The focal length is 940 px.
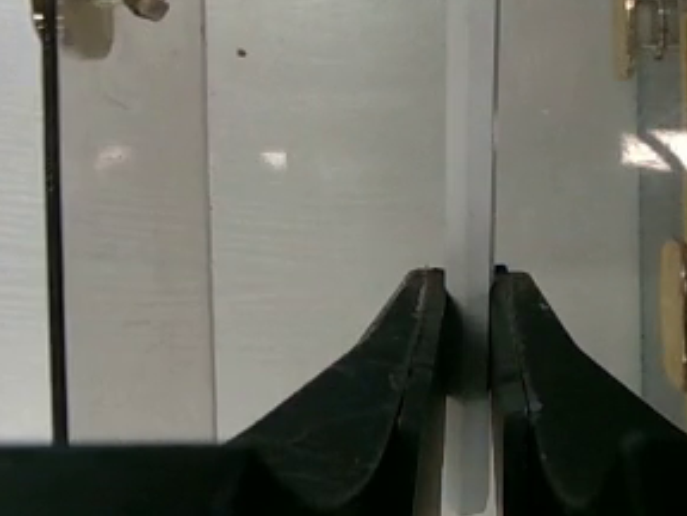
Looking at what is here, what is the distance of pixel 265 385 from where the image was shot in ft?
1.248

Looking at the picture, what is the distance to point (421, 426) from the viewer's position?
3.90 inches

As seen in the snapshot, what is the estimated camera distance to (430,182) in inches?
14.21

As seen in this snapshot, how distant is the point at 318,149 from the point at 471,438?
241 millimetres

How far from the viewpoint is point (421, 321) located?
0.391ft

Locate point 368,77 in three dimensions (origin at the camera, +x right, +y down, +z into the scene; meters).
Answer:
(0.010, -0.069, 0.358)

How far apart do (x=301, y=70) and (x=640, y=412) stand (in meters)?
0.290

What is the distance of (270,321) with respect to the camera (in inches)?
14.82

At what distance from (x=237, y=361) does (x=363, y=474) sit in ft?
1.027

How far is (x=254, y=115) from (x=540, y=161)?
0.366ft

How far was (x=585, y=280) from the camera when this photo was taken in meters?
0.359

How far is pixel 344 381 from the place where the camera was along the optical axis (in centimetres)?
9.9

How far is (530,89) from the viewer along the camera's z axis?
1.151ft

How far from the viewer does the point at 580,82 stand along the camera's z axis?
348 mm

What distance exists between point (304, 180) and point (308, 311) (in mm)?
51

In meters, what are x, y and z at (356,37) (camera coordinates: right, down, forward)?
(0.005, -0.085, 0.357)

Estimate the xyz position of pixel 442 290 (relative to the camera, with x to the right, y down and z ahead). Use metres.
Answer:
(0.014, 0.004, 0.133)

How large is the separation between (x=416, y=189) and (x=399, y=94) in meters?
0.037
